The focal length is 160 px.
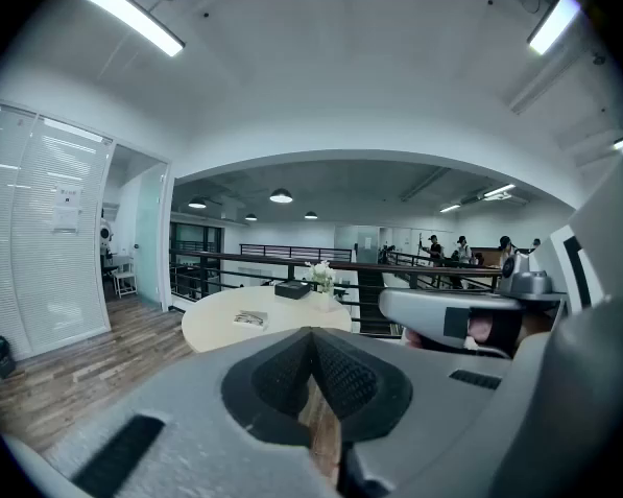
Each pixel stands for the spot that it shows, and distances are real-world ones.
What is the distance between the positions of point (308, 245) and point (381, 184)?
3.845 meters

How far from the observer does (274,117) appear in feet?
5.182

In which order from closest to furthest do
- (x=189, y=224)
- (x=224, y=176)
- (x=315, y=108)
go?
(x=315, y=108)
(x=224, y=176)
(x=189, y=224)

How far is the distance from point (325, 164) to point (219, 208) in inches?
156.61

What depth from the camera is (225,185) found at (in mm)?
5402

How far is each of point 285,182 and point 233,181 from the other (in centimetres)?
193.4

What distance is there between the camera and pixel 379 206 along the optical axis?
20.470ft

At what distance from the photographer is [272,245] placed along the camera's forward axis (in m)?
7.138

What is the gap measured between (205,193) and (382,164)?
19.595 ft

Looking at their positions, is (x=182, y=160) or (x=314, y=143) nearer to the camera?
(x=314, y=143)

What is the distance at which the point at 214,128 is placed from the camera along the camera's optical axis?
1.801 metres

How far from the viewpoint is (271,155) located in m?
1.595

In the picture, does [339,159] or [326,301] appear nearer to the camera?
[326,301]

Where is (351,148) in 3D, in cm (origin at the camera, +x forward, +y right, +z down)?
(141.1, 40.2, -101.2)

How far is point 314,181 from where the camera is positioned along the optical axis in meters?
5.340

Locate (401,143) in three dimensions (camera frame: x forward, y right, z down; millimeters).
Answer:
(1297, 910, -1068)

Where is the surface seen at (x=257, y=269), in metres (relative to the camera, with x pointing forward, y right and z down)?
(6.477, -2.320, 0.894)

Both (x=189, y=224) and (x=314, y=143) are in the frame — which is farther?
(x=189, y=224)

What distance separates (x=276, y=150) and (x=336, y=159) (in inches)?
27.07

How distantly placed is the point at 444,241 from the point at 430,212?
1446 millimetres

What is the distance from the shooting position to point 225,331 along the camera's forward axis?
0.619m

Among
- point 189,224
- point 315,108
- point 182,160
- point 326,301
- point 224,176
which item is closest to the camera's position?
point 326,301

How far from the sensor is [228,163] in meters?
1.728
